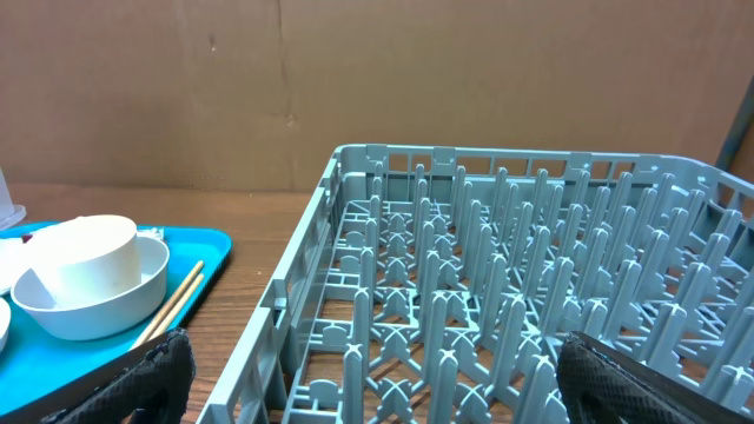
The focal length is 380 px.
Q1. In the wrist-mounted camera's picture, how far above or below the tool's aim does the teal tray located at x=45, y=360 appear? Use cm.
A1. down 17.1 cm

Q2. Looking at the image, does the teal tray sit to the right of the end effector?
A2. no

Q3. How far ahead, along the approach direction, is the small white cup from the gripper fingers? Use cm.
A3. approx. 19.0 cm

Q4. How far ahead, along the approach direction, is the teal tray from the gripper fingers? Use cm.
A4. approx. 15.8 cm

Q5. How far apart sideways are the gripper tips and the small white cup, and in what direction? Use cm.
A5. left 23.6 cm

